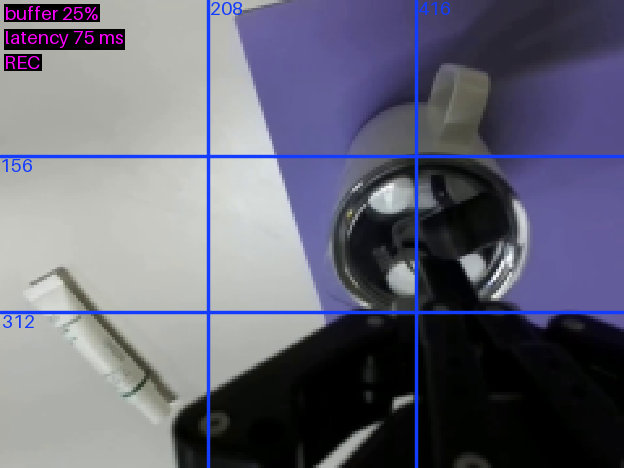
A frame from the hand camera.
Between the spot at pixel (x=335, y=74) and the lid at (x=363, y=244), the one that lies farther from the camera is the spot at pixel (x=335, y=74).
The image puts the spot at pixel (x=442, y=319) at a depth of 120 mm.
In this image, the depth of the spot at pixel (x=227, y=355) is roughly 379 mm.
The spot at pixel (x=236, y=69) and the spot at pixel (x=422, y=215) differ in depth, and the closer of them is the spot at pixel (x=422, y=215).
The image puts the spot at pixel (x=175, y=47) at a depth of 276 mm.
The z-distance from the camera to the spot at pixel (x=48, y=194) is 331 mm.
